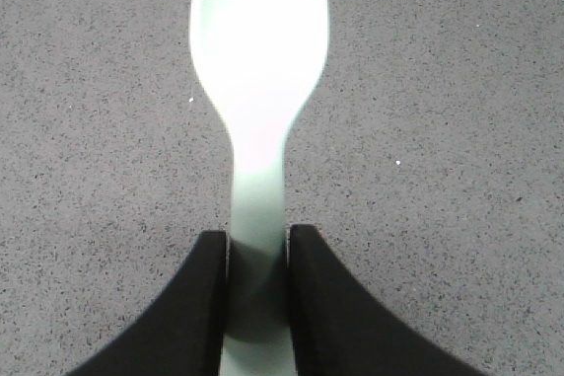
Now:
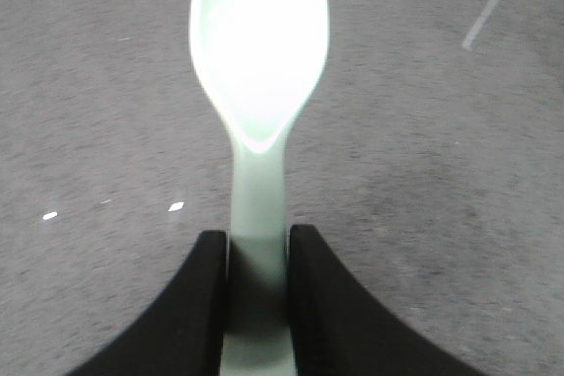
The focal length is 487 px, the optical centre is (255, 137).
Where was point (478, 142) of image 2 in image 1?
out of view
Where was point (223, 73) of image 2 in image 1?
moved
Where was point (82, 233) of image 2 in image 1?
[433, 191]
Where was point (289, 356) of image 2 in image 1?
moved
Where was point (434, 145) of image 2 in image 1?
out of view
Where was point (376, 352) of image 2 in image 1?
on the gripper
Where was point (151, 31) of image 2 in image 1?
[516, 23]
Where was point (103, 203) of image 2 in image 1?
[454, 171]
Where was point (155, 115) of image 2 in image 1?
[513, 106]
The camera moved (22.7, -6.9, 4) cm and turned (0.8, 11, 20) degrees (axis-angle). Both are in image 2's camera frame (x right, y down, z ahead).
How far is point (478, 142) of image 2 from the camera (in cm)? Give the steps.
In image 1: out of view, so can't triangulate
Estimated depth ≈ 45.9 cm
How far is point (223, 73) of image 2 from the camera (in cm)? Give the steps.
In image 1: it moved, so can't triangulate
Estimated depth ≈ 13.1 cm
